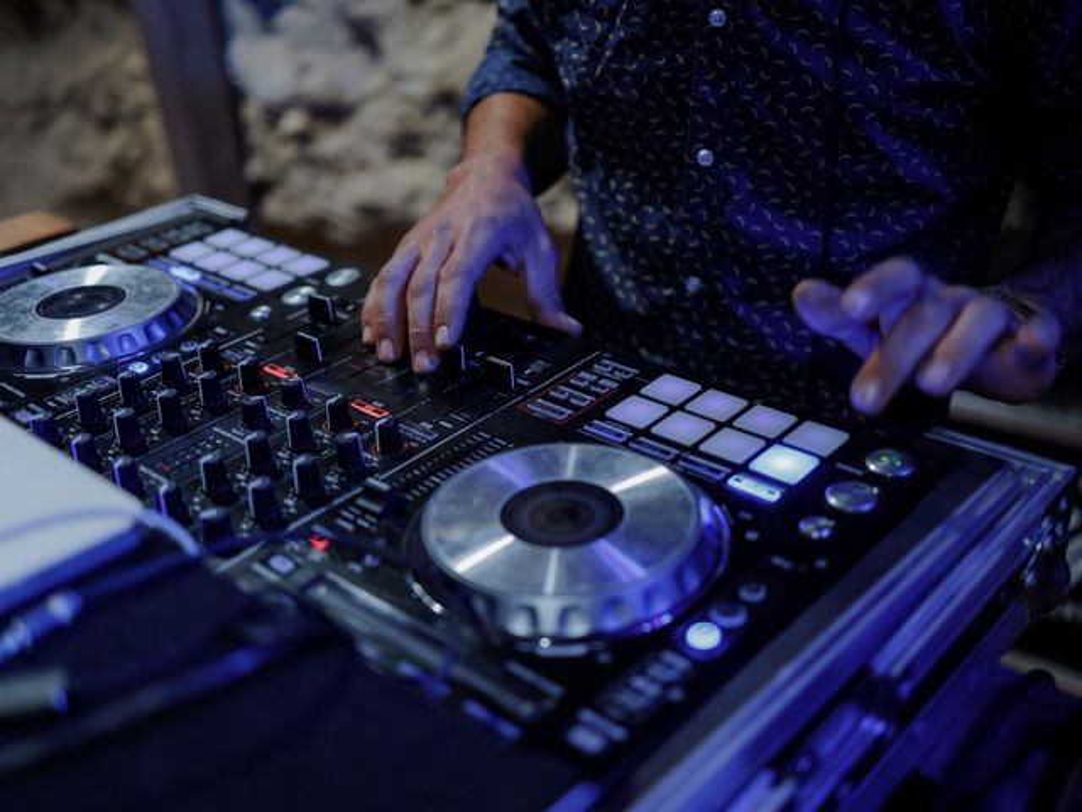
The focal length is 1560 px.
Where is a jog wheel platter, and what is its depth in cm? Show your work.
Location: (573, 542)
Edge pixels: (421, 538), (726, 545)
Apparent size = sqrt((726 - 421)^2 + (545 - 538)^2) = 305 px
Actual size: about 15.3 cm
Distance = focal length * actual size / apparent size = 1560 * 15.3 / 305 = 78.3 cm
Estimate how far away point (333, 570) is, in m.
0.808
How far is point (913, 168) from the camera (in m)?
1.147
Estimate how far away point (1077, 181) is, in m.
1.120
